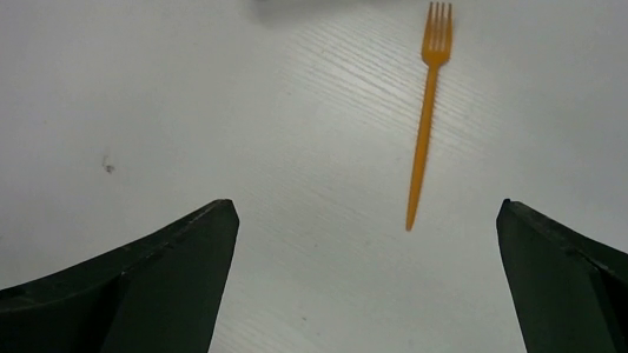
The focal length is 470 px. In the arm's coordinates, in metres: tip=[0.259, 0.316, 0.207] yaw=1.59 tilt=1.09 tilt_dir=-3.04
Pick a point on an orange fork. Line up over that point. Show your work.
Orange fork: at (424, 131)
Where the gripper would land: (411, 237)
Offset right in the image ≈ 0.013 m
Offset up in the image ≈ 0.079 m
Image right, in the arm's axes = (cos(yaw), sin(yaw)) = (cos(1.59), sin(1.59)) = (-0.019, 1.000)
Image up, in the arm's axes = (-sin(yaw), cos(yaw)) = (-1.000, -0.019)
Move = offset right × image right + offset up × image up = 0.013 × (-0.019, 1.000) + 0.079 × (-1.000, -0.019) = (-0.079, 0.011) m
Goal = tip + move = (0.259, 0.316) + (-0.079, 0.011) = (0.180, 0.327) m
Distance to move = √((-0.079)² + 0.011²) = 0.080 m
Lined up already (within 0.02 m)? 0.080 ≥ 0.02, so no
